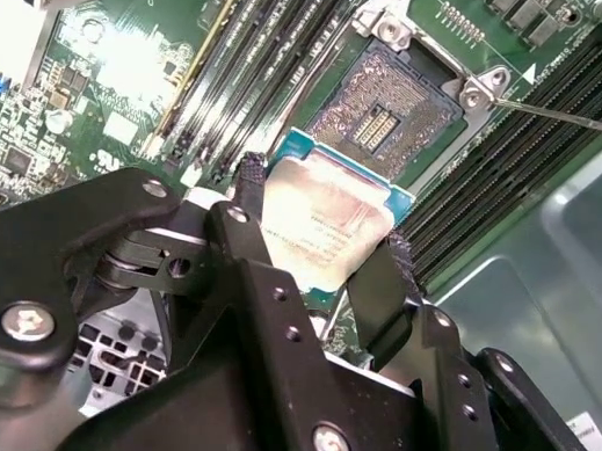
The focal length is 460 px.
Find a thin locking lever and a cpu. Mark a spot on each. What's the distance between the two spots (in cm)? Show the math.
Thin locking lever: at (572, 118), depth ≈ 15.4 cm
Cpu: at (334, 228), depth ≈ 14.4 cm
Difference across the image ≈ 9.1 cm
Depth difference = 15.4 − 14.4 = 1.0 cm
Distance = √(difference across the image² + depth difference²) = √(9.1² + 1.0²) = 9.2 cm
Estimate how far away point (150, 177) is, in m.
0.108
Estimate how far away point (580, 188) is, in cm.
21.4
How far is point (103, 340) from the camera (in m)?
0.298
